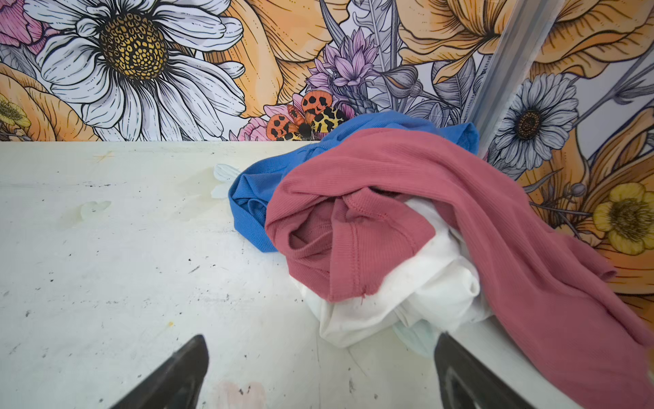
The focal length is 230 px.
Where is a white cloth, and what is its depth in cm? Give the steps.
Pixel: (430, 288)
Opposite edges: (320, 323), (466, 248)
Size in the image = sqrt((466 - 320)**2 + (323 - 248)**2) = 164 px
True size ~ 11.3 cm
Depth = focal length * true size / size in the image = 230 * 11.3 / 164 = 15.8 cm
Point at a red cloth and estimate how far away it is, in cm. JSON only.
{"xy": [343, 232], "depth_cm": 15.5}
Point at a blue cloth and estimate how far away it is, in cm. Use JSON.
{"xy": [253, 188], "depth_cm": 22.4}
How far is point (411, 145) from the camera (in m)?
0.171
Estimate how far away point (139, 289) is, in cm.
21.2
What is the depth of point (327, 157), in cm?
18.9
